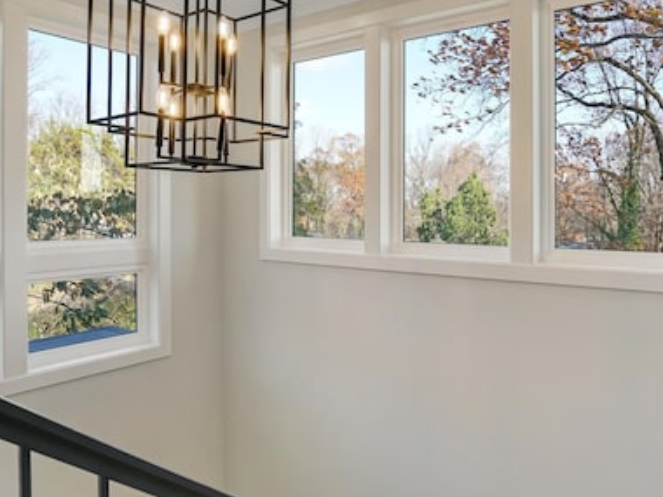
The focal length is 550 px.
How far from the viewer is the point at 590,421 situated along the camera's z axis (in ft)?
7.06

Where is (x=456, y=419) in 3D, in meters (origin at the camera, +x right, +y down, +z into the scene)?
(0.59, 0.80, 2.56)

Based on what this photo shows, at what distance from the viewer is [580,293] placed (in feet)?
7.01

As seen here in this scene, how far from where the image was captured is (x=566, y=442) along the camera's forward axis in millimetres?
2221

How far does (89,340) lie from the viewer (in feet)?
10.2

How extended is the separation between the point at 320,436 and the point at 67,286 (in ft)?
5.08

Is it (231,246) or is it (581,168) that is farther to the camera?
(231,246)

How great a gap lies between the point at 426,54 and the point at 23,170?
6.53ft

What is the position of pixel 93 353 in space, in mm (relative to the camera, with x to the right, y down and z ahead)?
(-1238, 547, 3109)

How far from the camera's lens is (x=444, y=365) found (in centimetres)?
258

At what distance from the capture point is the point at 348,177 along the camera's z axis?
3.01 m

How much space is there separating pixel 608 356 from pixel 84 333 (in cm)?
259

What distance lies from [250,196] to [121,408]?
136 centimetres

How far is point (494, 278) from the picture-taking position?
2.36 metres

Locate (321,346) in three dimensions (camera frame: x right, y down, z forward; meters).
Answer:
(-0.04, 0.53, 3.08)

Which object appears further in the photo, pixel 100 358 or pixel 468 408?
pixel 100 358

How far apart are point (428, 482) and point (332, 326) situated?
912 mm

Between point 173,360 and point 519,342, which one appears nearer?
point 519,342

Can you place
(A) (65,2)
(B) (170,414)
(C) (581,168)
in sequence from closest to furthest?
(C) (581,168) → (A) (65,2) → (B) (170,414)

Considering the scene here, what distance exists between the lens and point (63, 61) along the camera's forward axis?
2.91 metres

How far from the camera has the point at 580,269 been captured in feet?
6.97

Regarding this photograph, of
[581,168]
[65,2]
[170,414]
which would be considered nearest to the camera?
[581,168]

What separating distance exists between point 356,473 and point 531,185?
1763mm
